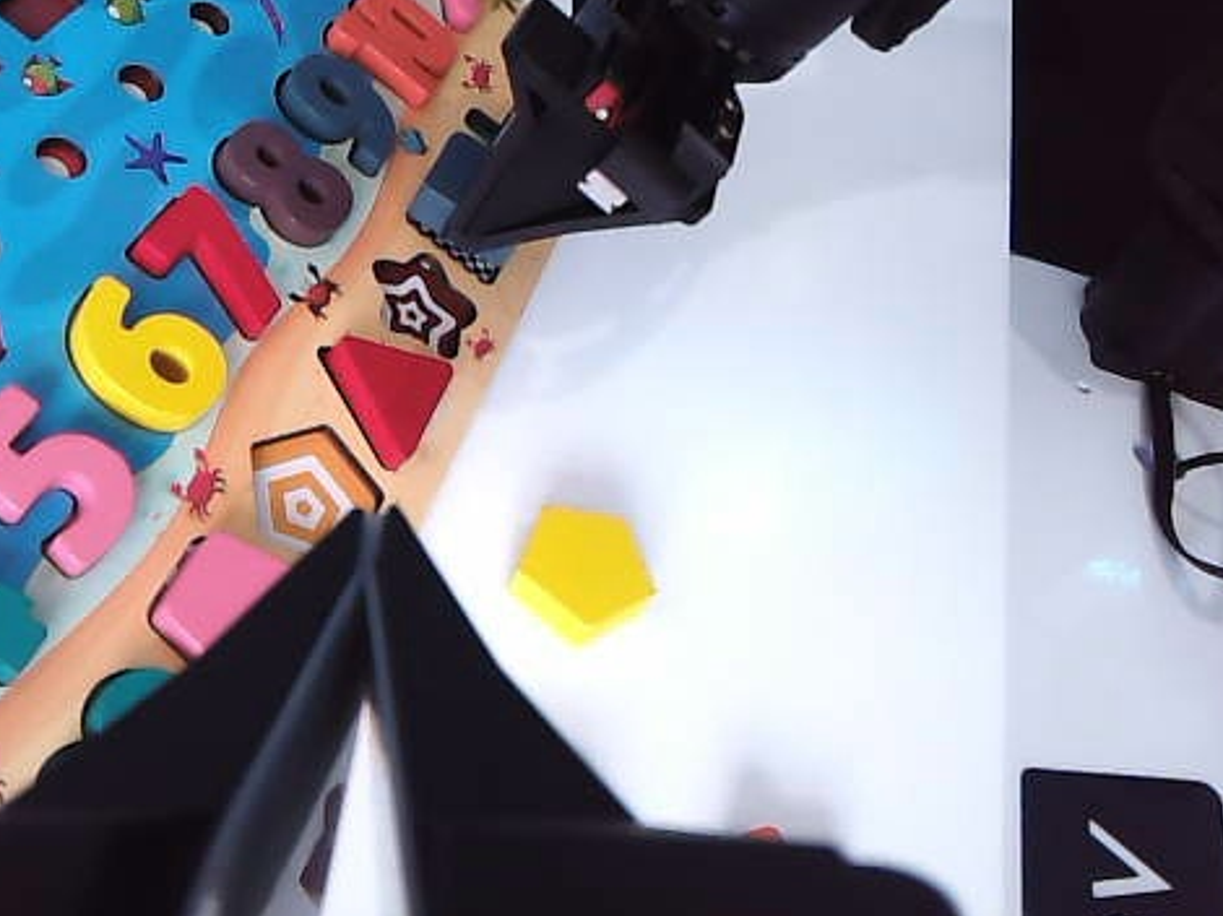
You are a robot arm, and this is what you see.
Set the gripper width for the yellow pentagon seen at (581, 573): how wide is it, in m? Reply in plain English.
The yellow pentagon seen at (581, 573) is approximately 0.033 m in width.
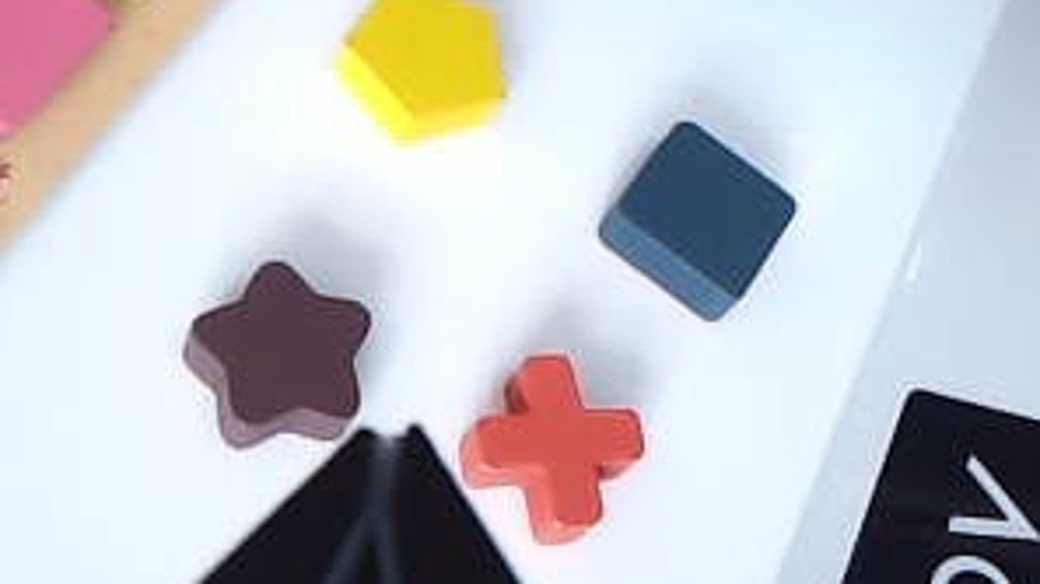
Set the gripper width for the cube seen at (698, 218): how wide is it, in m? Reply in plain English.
The cube seen at (698, 218) is approximately 0.032 m in width.
